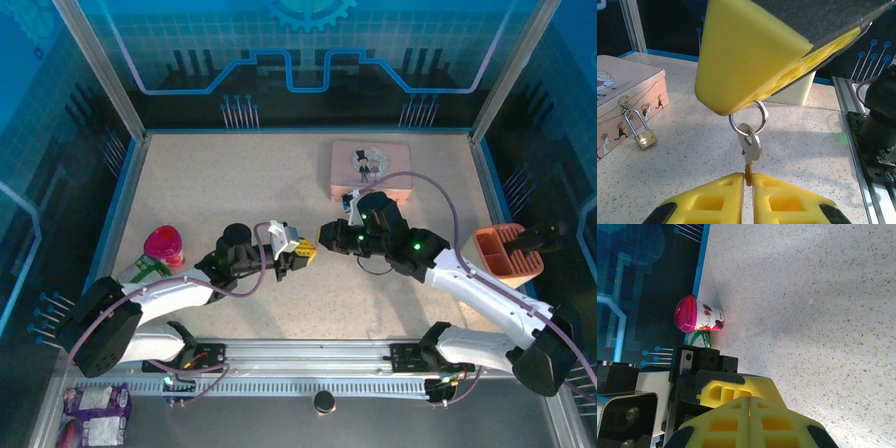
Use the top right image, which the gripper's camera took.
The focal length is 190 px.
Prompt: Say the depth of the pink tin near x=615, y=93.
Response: About 12.6 inches.

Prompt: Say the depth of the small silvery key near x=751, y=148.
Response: About 3.1 inches.

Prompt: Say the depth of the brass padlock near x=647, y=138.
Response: About 13.1 inches.

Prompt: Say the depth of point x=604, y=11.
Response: About 23.9 inches.

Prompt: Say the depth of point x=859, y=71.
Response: About 24.4 inches.

